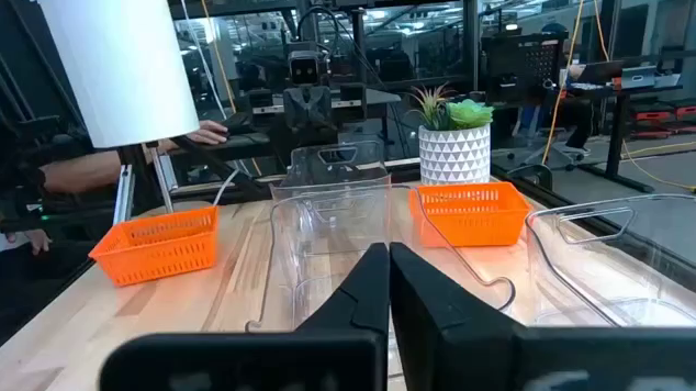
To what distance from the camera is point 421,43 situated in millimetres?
3786

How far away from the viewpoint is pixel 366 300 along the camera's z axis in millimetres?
68

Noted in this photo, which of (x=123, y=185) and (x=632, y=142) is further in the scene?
(x=632, y=142)

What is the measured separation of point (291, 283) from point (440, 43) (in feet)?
12.849

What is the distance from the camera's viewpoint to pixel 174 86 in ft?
1.795

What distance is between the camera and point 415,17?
370.0 cm

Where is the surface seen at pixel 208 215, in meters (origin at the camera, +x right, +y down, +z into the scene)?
(-0.219, 0.032, 0.563)

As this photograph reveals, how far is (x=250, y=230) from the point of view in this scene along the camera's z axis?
626 millimetres

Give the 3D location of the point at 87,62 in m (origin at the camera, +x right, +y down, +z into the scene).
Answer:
(-0.367, -0.188, 0.505)

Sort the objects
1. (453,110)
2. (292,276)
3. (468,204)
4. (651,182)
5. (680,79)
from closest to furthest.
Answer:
(292,276) < (468,204) < (453,110) < (680,79) < (651,182)

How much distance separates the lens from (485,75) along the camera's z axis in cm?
260.8

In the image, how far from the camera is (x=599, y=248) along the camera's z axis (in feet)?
1.492

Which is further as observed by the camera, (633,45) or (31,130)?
(633,45)

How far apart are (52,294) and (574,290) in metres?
0.662

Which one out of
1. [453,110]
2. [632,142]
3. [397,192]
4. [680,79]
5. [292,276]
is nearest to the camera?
[292,276]

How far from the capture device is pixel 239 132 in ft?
4.110

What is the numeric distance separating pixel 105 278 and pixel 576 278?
0.619 metres

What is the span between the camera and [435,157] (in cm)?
66.3

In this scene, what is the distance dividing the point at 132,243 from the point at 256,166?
661 millimetres

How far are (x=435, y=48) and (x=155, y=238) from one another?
151.41 inches

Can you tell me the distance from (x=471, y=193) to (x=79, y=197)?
840 mm

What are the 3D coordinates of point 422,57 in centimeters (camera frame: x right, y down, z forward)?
(80.4, -149.0, 383.1)

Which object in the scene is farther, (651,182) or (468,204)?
(651,182)
